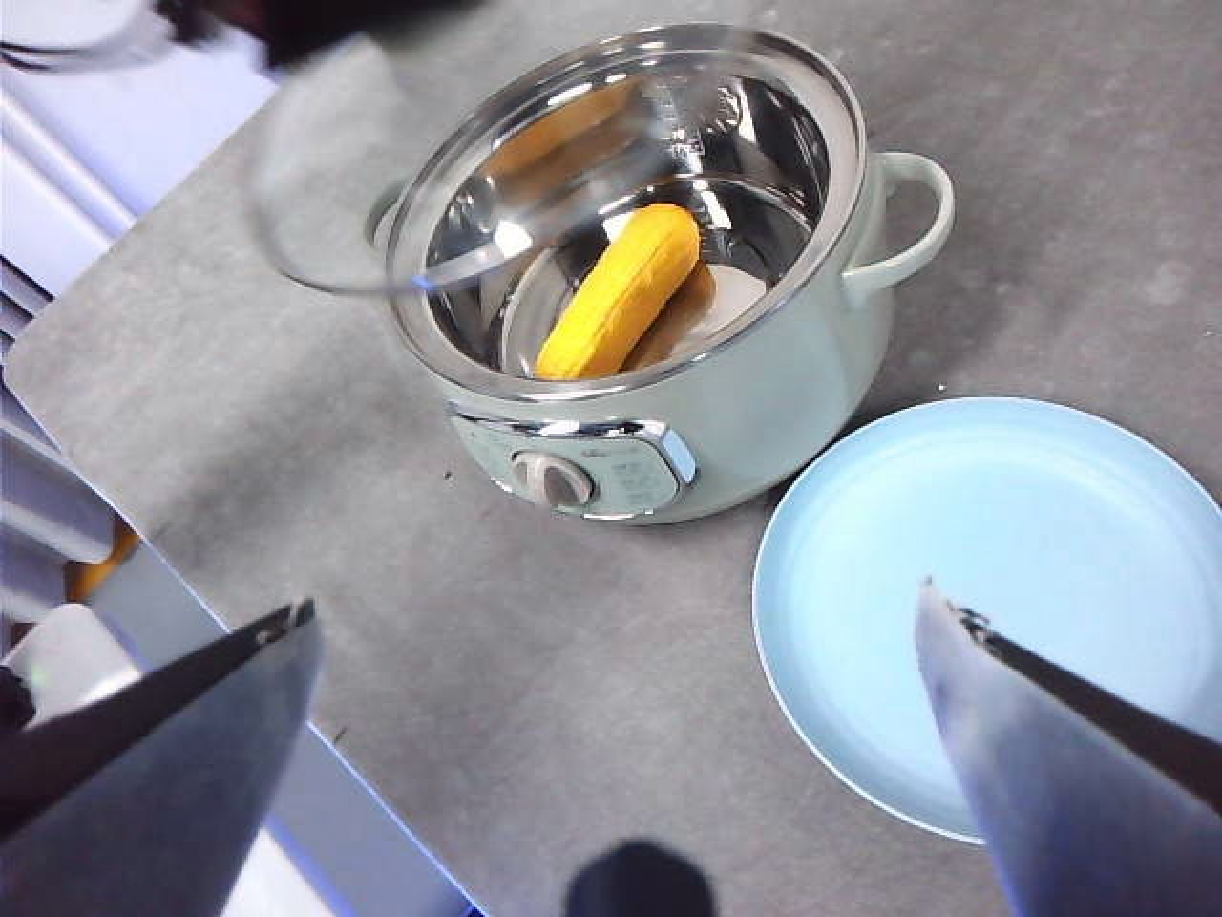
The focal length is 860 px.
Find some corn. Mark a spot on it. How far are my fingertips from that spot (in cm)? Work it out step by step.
Where the fingertips would meet: at (625, 622), depth ≈ 13.4 cm
Corn: at (646, 262), depth ≈ 44.6 cm
Ahead = object depth - fingertip depth = 44.6 - 13.4 = 31.2 cm
Right of the fingertips ≈ 1.0 cm
Down from the fingertips ≈ -12.6 cm
Straight-line distance = √(ahead² + right² + down²) = √(31.2² + 1.0² + (-12.6)²) = 33.7 cm
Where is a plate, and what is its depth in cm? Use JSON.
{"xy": [1045, 516], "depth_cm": 39.6}
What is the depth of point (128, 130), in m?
1.31
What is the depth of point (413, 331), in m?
0.41
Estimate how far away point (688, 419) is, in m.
0.37
